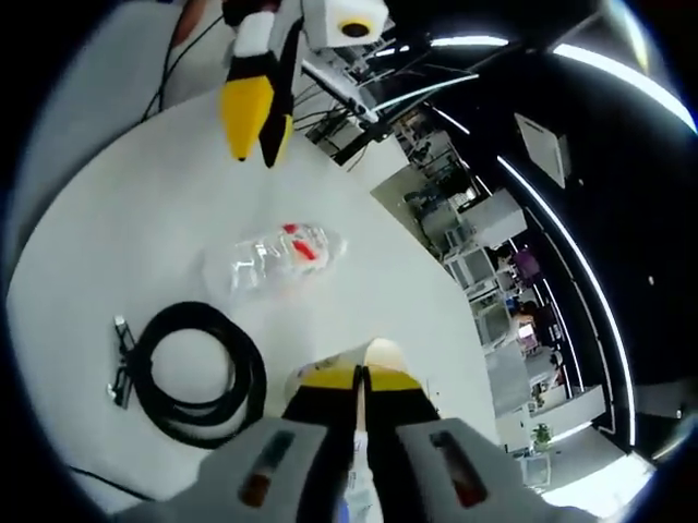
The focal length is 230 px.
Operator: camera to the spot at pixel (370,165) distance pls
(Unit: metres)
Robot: around 1.865 m
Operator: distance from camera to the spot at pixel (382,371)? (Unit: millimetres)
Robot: around 103 mm
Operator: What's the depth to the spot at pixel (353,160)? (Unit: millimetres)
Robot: around 1830 mm
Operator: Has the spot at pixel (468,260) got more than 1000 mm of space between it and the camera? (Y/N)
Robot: Y
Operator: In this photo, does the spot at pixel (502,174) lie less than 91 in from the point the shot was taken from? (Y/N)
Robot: N
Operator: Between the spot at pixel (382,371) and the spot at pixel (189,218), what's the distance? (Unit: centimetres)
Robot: around 21.2 cm
